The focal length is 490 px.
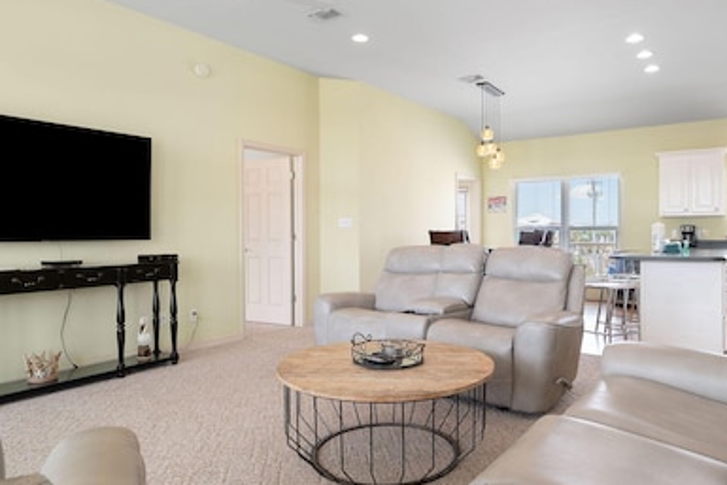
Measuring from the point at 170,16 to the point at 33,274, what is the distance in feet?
7.97

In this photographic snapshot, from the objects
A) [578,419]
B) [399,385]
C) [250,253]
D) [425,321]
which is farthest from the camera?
[250,253]

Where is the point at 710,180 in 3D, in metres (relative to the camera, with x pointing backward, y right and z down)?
(-6.74, 5.09, -0.91)

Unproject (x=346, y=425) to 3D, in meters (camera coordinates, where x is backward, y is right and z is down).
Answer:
(-2.85, -0.08, 1.05)

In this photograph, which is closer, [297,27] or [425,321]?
[425,321]

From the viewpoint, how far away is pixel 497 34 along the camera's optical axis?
180 inches

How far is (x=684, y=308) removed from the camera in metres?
4.14

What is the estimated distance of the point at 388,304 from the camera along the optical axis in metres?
4.07

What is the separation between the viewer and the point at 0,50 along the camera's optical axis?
3.77 m

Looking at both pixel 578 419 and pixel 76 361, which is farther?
pixel 76 361

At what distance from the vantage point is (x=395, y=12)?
421 cm

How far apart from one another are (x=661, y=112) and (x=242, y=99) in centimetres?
582

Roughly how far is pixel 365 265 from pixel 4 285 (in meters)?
3.57

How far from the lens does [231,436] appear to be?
9.22 ft

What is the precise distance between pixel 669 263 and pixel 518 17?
2.57m

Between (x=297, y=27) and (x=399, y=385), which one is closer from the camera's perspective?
(x=399, y=385)

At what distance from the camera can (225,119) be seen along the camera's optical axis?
512cm

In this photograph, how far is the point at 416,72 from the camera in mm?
5749

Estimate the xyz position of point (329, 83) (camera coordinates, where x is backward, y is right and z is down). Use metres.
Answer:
(-6.13, -0.38, -1.95)

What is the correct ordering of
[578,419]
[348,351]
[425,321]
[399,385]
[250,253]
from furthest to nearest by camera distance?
1. [250,253]
2. [425,321]
3. [348,351]
4. [399,385]
5. [578,419]

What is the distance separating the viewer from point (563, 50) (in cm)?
489

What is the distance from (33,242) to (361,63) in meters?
3.51

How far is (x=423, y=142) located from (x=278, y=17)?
3.33m
